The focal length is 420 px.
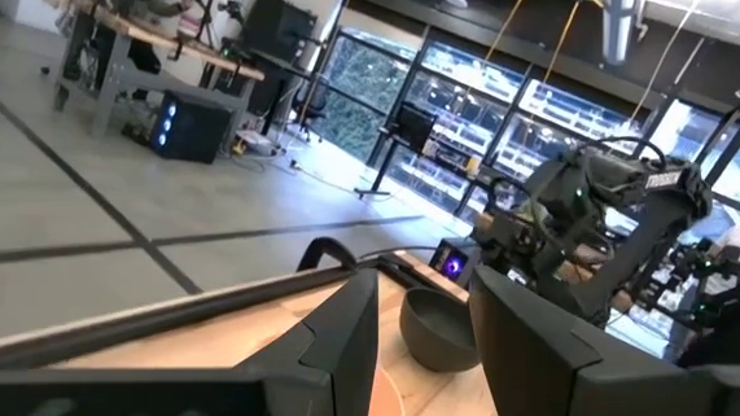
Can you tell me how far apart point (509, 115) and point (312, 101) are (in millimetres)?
2600

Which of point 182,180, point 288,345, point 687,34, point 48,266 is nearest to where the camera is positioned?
point 288,345

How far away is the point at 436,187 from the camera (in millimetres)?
5120

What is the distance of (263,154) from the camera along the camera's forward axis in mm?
4960

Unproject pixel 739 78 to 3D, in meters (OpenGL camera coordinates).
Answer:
(3.677, 1.291, -4.025)

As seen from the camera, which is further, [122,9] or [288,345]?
[122,9]

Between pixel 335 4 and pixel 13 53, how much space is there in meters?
3.302

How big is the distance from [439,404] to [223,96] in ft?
12.632

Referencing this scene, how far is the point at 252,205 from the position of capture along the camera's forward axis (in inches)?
134.41

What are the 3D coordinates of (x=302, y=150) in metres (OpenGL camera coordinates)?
(-0.893, 0.759, -5.639)

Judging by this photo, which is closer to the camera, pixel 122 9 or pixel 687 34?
pixel 122 9

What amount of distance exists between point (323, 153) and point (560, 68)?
306.4 centimetres

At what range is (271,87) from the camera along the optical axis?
14.821 feet

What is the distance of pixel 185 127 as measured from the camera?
3.521m

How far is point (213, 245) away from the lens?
8.321ft

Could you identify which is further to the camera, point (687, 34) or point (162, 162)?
point (687, 34)

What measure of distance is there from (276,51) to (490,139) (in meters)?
2.562

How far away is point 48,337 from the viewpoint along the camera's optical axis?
0.372 m

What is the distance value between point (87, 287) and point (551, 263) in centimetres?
188.6

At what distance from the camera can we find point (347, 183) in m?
5.359

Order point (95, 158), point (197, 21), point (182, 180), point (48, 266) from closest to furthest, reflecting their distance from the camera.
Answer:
1. point (48, 266)
2. point (95, 158)
3. point (182, 180)
4. point (197, 21)

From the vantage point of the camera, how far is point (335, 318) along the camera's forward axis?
0.075m

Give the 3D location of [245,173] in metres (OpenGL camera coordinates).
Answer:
(-1.196, 0.337, -4.089)
